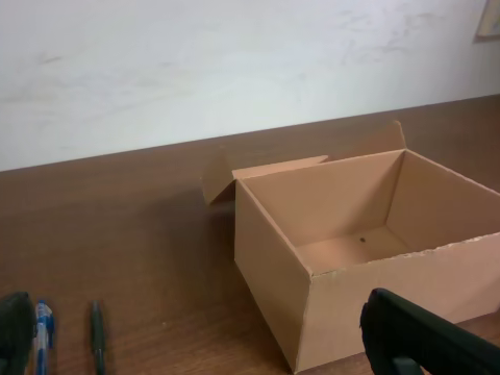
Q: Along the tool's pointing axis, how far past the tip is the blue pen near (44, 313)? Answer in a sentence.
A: Along where the gripper points, the separation between its tips and the blue pen near (44, 313) is 15cm.
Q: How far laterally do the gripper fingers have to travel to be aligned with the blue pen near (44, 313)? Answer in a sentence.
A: The left/right gap between the gripper fingers and the blue pen near (44, 313) measures 15cm left.
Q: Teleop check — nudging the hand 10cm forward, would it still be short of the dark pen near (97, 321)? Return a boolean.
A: True
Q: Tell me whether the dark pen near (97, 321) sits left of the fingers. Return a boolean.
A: True
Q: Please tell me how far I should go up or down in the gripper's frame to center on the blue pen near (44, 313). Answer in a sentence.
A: The up/down move of the end effector in its own frame that lines it up with the blue pen near (44, 313) is 16cm down.
